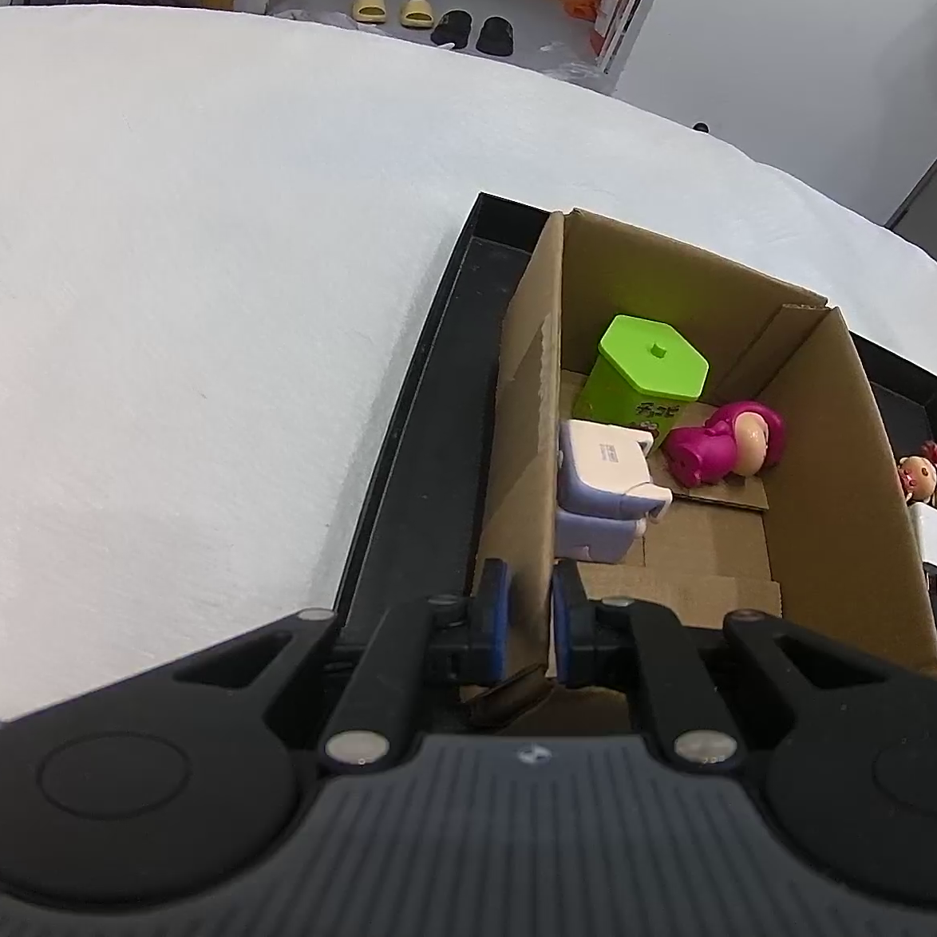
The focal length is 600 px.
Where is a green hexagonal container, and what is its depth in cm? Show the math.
Pixel: (650, 371)
Edge pixels: (595, 360), (695, 401)
Apparent span = √((695 − 595)² + (401 − 360)²) = 108 px
Physical span ≈ 4.9 cm
Depth = focal length × physical span / apparent span = 600 × 4.9 / 108 = 27.2 cm
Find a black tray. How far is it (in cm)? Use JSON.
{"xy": [411, 443], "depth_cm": 27.2}
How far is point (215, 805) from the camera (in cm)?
4.6
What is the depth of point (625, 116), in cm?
53.7
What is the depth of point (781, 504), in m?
0.28
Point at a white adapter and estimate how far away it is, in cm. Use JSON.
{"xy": [934, 539], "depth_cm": 32.6}
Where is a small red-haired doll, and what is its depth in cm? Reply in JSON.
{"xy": [922, 471], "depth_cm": 34.4}
